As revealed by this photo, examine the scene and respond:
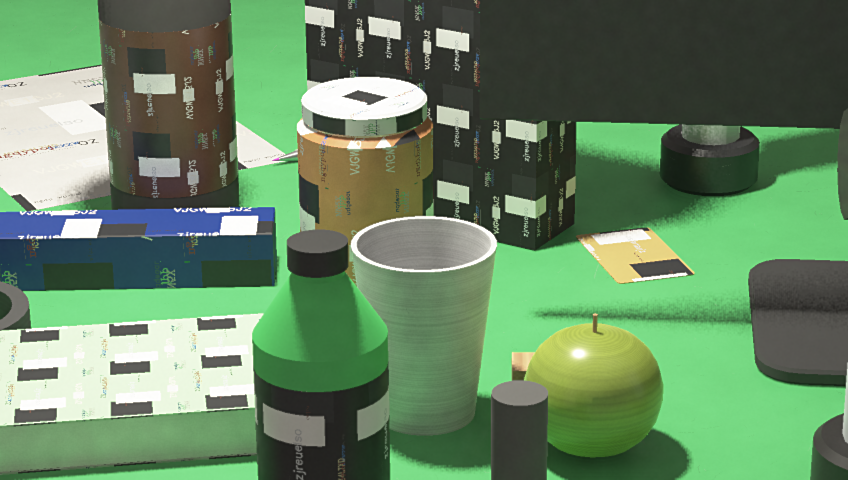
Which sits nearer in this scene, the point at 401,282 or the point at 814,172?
the point at 401,282

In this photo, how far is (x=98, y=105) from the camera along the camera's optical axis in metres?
1.72

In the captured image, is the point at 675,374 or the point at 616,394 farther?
the point at 675,374

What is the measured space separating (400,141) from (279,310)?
31.2 cm

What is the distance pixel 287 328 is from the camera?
102.5cm

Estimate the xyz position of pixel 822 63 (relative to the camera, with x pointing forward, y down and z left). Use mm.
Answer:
(1250, -104, -234)

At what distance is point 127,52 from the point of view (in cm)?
138.7

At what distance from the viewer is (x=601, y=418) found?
3.688ft

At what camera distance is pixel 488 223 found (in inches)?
56.92

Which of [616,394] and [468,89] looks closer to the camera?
[616,394]

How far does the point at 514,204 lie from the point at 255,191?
21.5cm

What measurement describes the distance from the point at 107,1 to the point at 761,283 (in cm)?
46.1

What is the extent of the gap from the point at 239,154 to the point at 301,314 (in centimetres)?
60.4

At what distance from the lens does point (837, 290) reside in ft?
4.41

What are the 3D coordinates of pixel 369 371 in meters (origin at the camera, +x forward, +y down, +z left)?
(1.032, 0.064, 0.026)

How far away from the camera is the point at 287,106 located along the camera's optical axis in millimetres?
1718

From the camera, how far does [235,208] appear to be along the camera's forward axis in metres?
1.41

